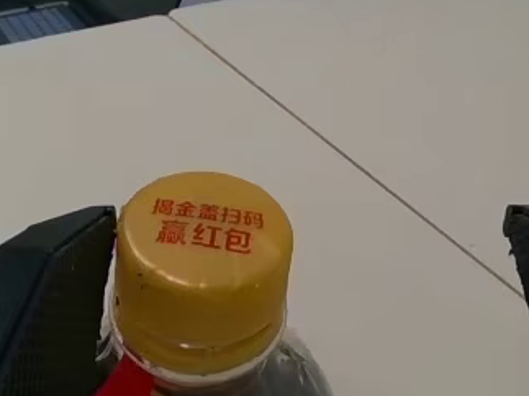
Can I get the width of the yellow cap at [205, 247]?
24 millimeters
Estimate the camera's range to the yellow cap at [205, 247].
92 millimeters
